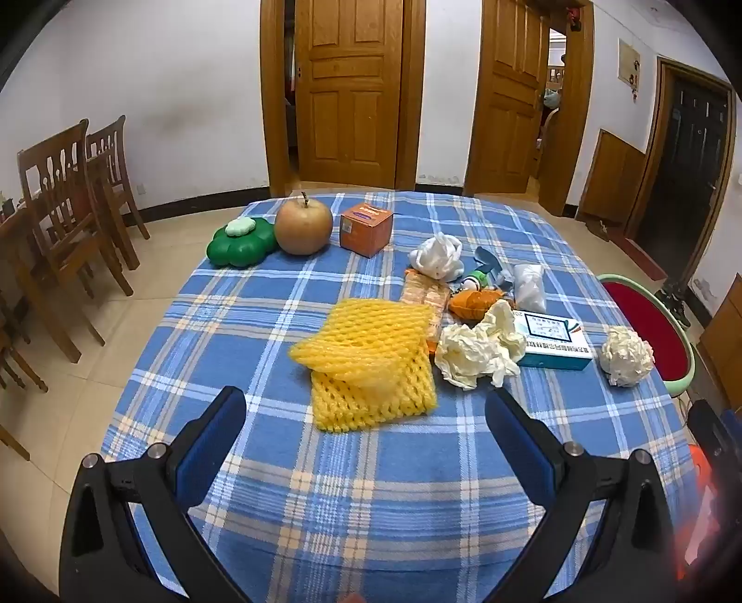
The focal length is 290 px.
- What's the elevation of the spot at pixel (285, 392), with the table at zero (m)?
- Approximately 0.000 meters
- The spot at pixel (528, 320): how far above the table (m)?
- Approximately 0.019 meters
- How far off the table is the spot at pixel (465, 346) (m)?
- Approximately 0.040 meters
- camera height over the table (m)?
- Approximately 0.177 meters
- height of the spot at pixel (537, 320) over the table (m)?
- Approximately 0.018 meters
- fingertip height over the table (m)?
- Approximately 0.063 meters
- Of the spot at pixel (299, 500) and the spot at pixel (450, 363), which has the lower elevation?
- The spot at pixel (299, 500)
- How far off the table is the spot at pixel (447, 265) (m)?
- Approximately 0.031 meters
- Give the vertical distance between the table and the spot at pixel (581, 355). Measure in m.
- Approximately 0.017 meters
